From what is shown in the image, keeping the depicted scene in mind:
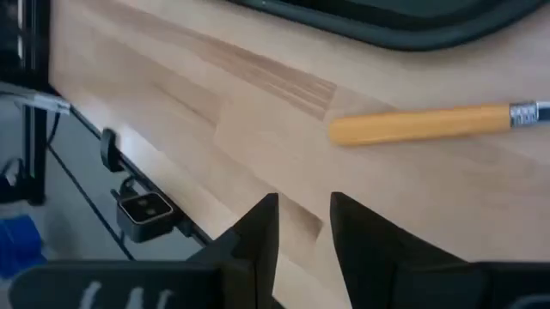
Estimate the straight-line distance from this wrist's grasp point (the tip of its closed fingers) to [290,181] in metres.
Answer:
0.110

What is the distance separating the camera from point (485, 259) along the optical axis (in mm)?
153

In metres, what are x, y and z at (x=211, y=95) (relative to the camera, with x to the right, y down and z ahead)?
(-0.062, -0.057, 0.261)

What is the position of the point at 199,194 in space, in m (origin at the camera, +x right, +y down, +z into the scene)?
(-0.081, 0.040, 0.289)

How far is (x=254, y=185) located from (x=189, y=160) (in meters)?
0.091

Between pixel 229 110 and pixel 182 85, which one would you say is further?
pixel 182 85

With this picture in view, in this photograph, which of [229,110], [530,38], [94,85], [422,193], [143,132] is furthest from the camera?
[94,85]

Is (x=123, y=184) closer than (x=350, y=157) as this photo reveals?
No

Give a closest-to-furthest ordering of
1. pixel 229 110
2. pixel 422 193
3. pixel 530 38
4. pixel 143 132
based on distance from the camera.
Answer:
1. pixel 530 38
2. pixel 422 193
3. pixel 229 110
4. pixel 143 132

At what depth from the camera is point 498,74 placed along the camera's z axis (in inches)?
5.41

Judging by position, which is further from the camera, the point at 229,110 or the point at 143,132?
the point at 143,132

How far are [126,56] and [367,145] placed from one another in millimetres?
321

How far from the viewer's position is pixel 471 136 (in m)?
0.147

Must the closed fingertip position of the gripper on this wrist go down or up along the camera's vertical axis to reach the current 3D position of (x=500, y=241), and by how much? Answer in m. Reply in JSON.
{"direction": "down", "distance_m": 0.027}

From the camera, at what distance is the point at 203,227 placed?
11.50 inches

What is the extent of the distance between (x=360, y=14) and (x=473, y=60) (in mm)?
68

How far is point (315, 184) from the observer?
20.6cm

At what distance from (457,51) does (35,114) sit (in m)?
0.696

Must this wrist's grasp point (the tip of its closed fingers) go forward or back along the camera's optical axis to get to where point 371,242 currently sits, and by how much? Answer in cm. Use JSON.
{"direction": "back", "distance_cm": 4.1}

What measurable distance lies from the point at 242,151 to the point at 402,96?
137 millimetres

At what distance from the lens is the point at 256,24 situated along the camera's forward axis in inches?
8.72

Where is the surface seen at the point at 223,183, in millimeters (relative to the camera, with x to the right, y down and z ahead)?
(-51, 26, 265)

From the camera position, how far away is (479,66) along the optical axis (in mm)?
141

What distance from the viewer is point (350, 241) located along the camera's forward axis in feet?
0.273

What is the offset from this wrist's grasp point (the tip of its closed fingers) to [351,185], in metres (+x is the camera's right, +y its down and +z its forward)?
(0.040, 0.002, 0.081)

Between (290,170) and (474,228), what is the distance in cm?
12.2

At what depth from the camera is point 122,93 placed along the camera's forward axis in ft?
1.191
